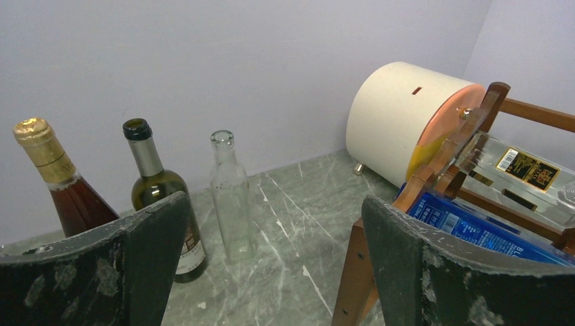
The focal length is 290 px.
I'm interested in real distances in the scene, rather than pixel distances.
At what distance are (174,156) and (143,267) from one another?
1.780 feet

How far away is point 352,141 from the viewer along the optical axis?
25.34 inches

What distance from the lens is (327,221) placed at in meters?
0.599

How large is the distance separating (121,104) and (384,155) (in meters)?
0.497

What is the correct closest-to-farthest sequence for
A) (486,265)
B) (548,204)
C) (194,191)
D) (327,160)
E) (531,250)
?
(486,265)
(531,250)
(548,204)
(194,191)
(327,160)

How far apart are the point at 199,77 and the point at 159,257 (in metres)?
0.484

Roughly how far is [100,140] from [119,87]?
0.108m

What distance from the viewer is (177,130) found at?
0.582 metres

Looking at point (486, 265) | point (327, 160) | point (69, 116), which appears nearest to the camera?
point (486, 265)

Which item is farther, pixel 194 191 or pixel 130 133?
pixel 194 191

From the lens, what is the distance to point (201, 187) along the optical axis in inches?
26.70

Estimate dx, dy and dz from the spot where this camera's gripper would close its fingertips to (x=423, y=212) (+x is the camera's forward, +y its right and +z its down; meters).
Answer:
(0.218, 0.179, 0.043)

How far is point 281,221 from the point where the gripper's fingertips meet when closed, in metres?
0.462

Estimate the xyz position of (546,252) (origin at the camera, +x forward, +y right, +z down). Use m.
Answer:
(0.303, 0.272, 0.092)

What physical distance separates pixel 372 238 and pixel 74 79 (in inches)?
20.86

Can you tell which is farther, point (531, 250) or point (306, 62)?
point (306, 62)

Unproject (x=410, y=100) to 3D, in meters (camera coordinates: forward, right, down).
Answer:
(0.523, 0.222, -0.116)

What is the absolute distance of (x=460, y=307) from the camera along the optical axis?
0.215 feet

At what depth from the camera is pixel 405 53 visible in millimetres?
706

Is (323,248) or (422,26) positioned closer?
(323,248)

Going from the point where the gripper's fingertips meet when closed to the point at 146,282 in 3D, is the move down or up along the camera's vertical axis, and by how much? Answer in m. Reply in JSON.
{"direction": "down", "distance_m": 0.025}

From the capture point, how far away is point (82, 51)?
44.7cm

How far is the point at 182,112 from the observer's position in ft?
1.854

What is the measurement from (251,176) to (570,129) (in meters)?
0.593

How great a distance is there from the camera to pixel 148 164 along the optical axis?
14.27 inches

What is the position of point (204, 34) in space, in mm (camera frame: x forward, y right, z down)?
(503, -142, -224)

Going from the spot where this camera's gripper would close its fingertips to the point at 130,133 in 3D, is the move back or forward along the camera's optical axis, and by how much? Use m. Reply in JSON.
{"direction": "forward", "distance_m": 0.182}
